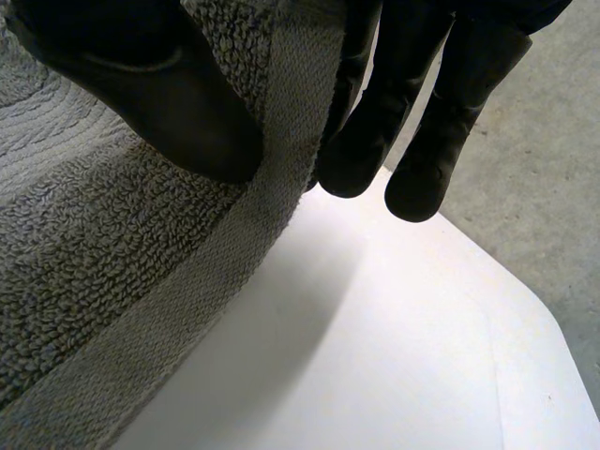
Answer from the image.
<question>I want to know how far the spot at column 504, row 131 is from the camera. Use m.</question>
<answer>0.442</answer>
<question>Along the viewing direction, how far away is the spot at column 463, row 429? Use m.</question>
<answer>0.204</answer>
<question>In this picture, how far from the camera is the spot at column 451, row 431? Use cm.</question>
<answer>19.7</answer>
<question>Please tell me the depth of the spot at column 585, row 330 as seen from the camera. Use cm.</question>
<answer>48.0</answer>
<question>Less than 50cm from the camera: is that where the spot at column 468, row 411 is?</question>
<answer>yes</answer>
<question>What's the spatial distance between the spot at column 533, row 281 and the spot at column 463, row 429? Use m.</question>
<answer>0.360</answer>
